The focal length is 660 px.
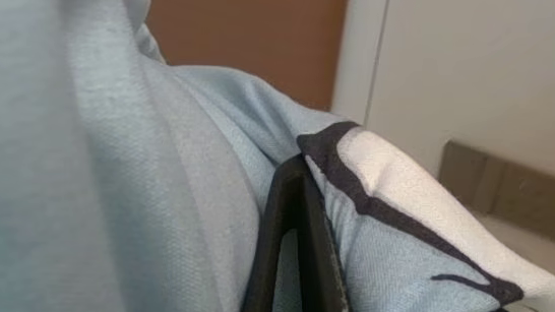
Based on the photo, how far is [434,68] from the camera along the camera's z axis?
85.1 cm

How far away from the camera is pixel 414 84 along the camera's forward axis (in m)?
0.875

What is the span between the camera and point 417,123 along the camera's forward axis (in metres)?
0.893

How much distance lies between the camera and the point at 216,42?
3.406ft

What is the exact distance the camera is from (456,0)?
80.3 centimetres

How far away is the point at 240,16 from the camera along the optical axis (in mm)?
989

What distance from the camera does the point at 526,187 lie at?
837mm
